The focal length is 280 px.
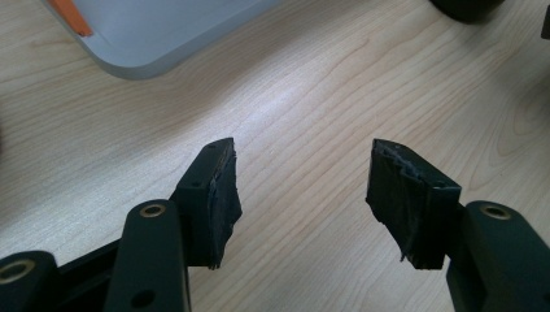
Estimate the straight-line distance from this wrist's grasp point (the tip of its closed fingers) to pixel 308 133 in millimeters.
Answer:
67

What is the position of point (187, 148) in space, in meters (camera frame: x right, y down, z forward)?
(-0.048, -0.004, 0.153)

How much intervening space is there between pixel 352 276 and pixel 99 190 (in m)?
0.139

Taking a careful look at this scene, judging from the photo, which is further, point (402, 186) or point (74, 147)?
point (74, 147)

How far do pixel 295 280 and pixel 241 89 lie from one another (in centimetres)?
11.3

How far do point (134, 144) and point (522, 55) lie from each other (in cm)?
33.0

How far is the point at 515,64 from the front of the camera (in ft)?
0.819

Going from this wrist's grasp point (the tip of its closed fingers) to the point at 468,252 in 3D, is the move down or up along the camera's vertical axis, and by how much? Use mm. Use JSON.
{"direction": "down", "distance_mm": 21}

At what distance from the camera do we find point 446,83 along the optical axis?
220 mm

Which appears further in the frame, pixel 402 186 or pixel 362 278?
pixel 362 278

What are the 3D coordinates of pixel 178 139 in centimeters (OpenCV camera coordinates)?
(-5.3, -0.9, 15.3)

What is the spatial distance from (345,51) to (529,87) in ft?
0.586

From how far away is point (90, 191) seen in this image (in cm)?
13.5

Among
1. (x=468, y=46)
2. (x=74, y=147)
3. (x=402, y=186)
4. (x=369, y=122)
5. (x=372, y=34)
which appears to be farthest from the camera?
(x=468, y=46)

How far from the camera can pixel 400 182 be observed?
0.082 meters

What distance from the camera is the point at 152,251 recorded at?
0.058 meters

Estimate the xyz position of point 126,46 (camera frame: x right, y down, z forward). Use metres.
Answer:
(-0.080, -0.059, 0.150)

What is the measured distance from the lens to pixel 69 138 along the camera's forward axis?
0.139 metres

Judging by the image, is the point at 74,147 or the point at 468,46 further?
the point at 468,46

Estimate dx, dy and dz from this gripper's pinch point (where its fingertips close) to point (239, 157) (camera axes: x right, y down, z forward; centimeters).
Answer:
(-3.0, -0.1, 4.7)

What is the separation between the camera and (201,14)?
170mm

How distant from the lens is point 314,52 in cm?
19.5

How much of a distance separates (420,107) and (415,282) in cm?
12.0

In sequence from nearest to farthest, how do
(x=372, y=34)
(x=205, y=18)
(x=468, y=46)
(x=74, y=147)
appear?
(x=74, y=147), (x=205, y=18), (x=372, y=34), (x=468, y=46)

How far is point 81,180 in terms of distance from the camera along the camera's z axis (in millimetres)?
135

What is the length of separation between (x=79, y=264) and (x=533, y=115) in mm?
321

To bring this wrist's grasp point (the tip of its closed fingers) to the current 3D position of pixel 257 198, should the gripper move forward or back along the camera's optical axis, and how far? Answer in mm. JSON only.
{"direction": "forward", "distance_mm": 44}
